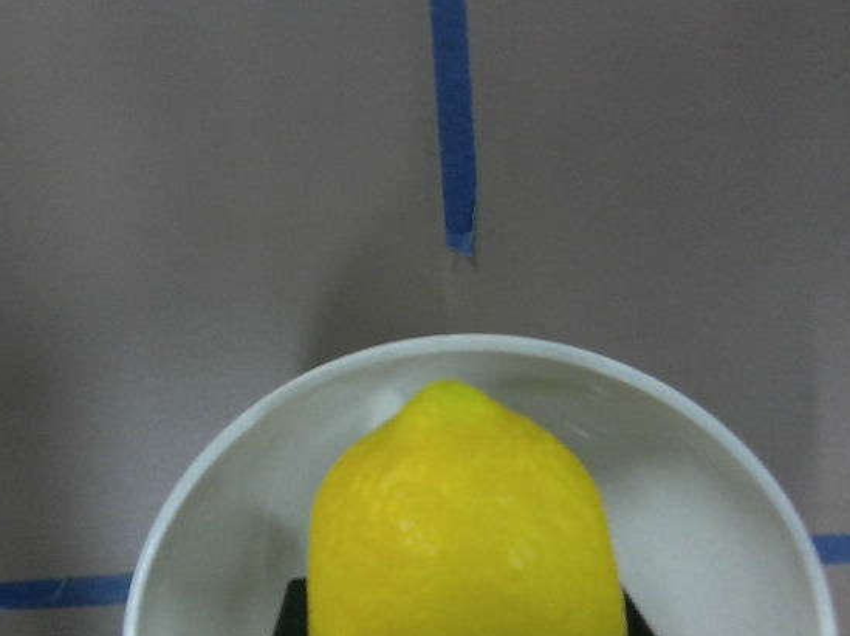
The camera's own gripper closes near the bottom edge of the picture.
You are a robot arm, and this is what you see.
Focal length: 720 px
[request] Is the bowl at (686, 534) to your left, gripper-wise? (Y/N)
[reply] N
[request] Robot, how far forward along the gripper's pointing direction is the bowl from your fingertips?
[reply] 0.051 m
